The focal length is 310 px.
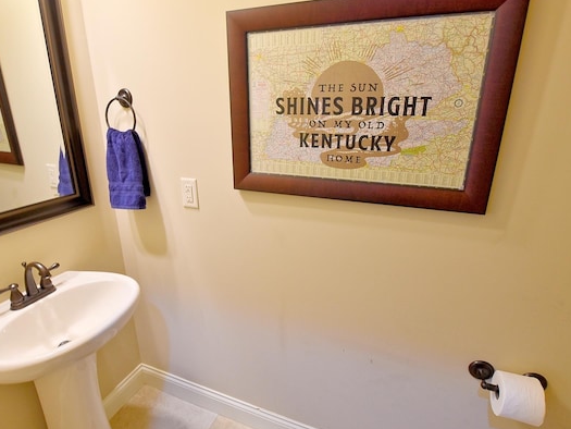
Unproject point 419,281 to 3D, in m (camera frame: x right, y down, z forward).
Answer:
(0.43, 0.22, 1.04)

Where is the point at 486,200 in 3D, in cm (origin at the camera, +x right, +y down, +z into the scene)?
(55, -4, 89)

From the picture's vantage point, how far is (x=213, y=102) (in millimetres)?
1117

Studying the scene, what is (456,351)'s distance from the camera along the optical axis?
3.52ft

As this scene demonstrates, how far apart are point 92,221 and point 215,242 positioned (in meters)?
0.59

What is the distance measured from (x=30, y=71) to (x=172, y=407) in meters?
1.67

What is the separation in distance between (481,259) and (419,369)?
461 mm

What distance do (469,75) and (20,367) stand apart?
143 centimetres

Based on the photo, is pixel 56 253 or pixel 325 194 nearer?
pixel 325 194

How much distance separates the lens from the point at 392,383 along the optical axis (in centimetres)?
118

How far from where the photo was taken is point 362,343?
118 cm

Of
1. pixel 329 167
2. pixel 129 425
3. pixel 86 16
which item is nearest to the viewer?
pixel 329 167

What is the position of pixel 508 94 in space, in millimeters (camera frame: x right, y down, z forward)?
(558, -302, 807)

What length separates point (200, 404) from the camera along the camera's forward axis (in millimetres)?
1612

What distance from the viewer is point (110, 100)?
4.15ft

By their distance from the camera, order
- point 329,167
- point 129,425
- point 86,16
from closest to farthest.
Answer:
point 329,167 → point 86,16 → point 129,425

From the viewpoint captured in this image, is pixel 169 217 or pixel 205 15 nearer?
pixel 205 15

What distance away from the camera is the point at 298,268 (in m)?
1.19

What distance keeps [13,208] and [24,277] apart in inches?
10.0

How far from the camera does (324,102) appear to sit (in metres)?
0.96

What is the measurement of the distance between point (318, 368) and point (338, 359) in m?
0.11

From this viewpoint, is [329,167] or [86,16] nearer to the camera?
[329,167]

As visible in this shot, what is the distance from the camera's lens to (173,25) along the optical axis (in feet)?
3.58
